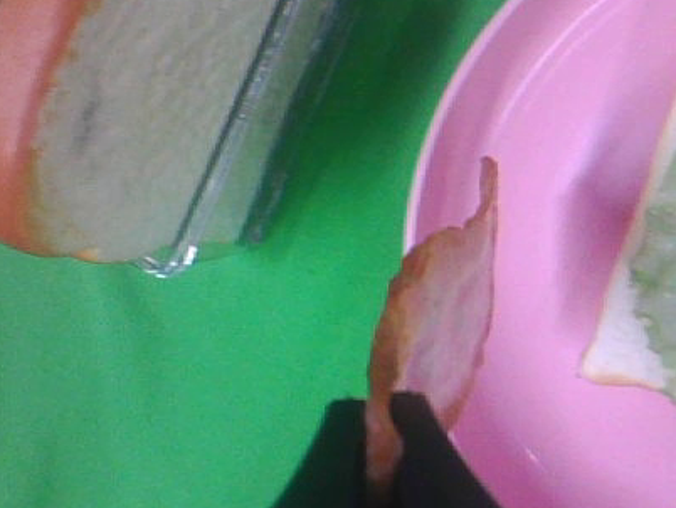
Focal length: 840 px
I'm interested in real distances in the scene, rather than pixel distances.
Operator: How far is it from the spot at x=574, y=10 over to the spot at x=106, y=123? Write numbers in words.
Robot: Fourteen centimetres
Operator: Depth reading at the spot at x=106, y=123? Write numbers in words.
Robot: Twenty-two centimetres
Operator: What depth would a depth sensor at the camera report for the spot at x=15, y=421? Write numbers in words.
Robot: Thirty-eight centimetres
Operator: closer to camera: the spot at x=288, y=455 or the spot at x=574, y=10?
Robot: The spot at x=574, y=10
